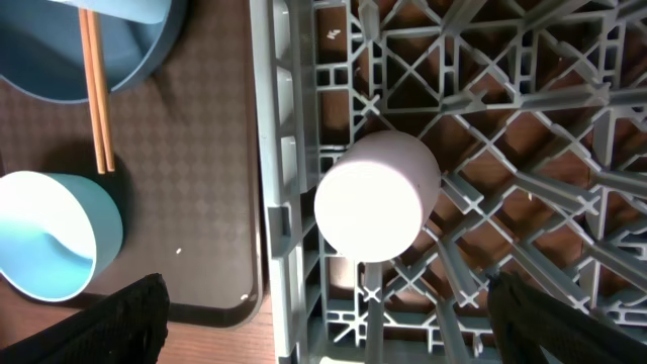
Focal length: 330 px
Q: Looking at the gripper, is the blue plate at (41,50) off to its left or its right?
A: left
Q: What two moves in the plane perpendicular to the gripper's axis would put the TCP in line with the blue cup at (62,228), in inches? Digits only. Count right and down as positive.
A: -10.5, 4.4
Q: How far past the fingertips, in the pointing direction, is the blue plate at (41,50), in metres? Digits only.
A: 0.240
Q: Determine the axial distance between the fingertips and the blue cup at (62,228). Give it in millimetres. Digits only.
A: 211
